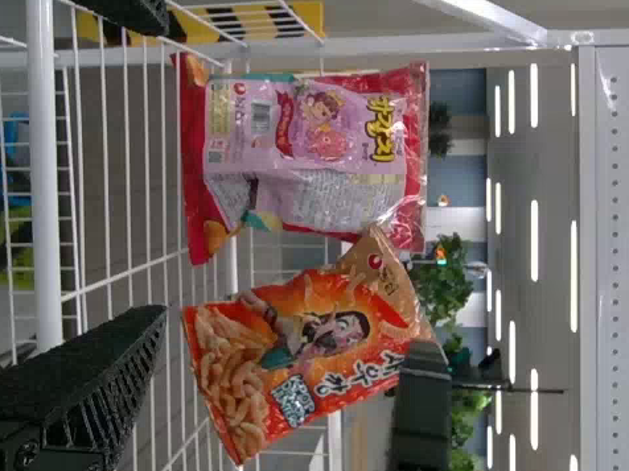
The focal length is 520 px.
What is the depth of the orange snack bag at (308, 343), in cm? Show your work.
Actual size ≈ 20.4 cm
Endpoints: (201, 391), (415, 297)
Apparent size = √((415 − 201)² + (391 − 297)²) = 234 px
Distance from the camera = focal length × actual size ÷ apparent size = 520 × 20.4 ÷ 234 = 45.3 cm
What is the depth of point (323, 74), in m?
0.487
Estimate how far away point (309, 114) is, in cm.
43.6
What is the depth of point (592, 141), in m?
0.483
